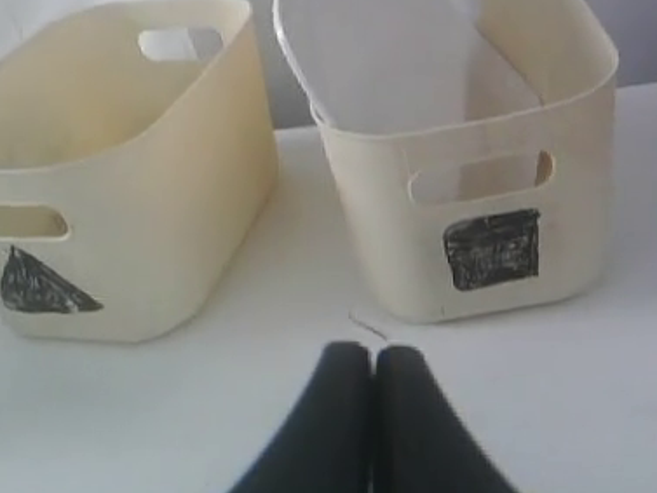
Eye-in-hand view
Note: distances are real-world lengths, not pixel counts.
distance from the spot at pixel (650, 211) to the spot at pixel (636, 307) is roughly 93mm
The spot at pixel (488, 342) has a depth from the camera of 500mm.
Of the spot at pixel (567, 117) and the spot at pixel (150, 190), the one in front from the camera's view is the spot at pixel (567, 117).
